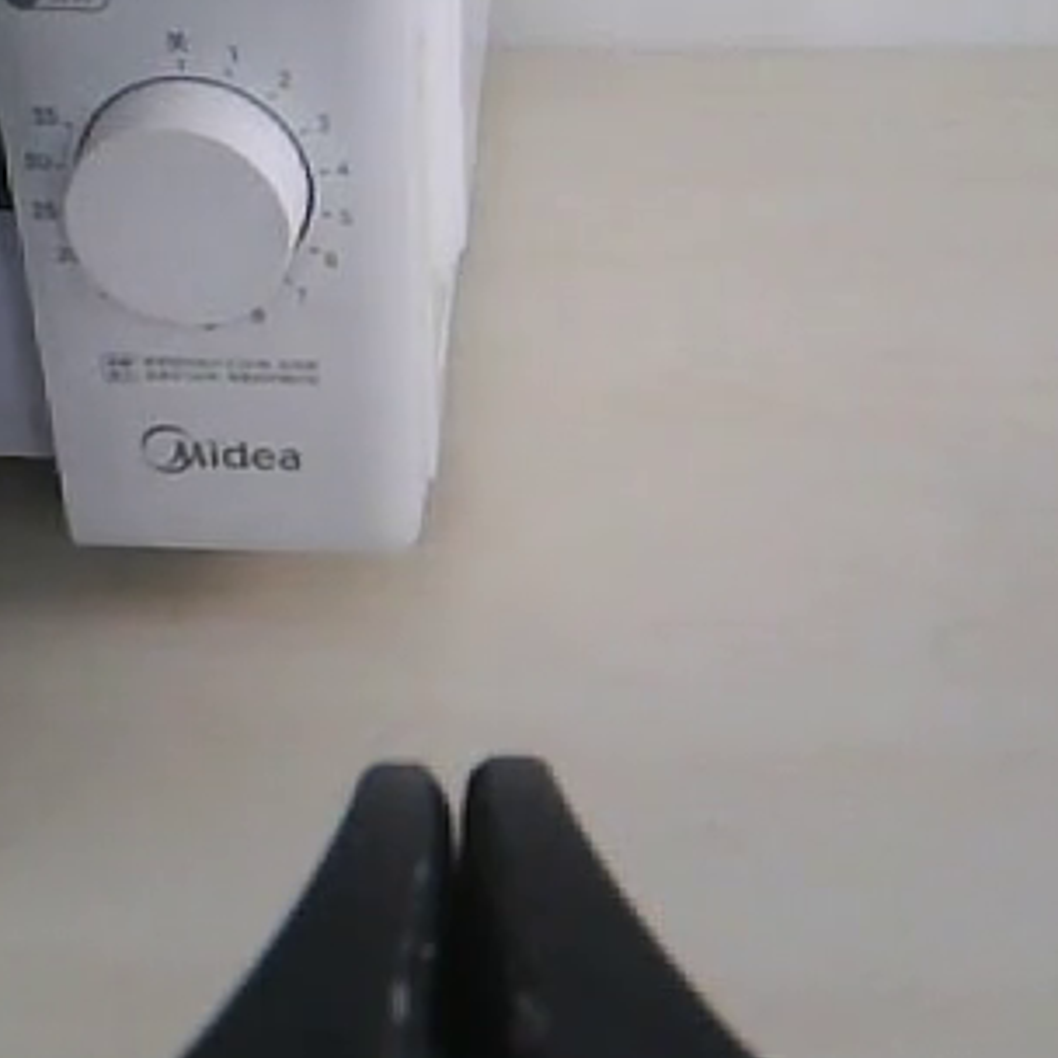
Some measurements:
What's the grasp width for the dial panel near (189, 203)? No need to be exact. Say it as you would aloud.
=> forty-four millimetres
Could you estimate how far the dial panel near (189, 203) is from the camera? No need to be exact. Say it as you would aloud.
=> three hundred twenty-three millimetres
